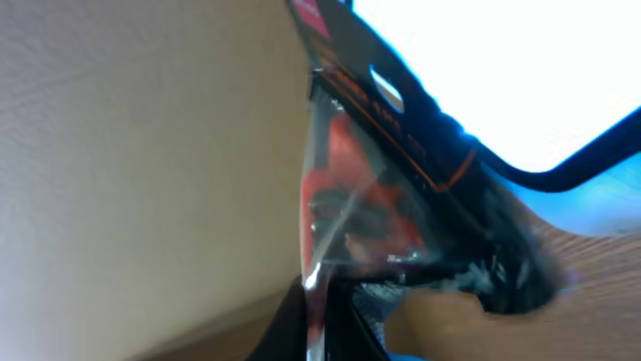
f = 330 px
### Which is farther from the spot the photo was taken from, pixel <168, 328> or pixel <91, 86>?
pixel <168, 328>

### Which is farther from the spot the photo was taken from, pixel <121, 98> or pixel <275, 168>?
pixel <275, 168>

### Which is farther from the spot the photo was taken from, pixel <217, 37> or pixel <253, 77>?
pixel <253, 77>

### Checking: how far is pixel <177, 132> from my camera right now? [m] Roughly is fine. Number only.
0.23

### Checking: how far is pixel <217, 37> from pixel <121, 98>? [m] Roughly is fine. Number only.
0.07

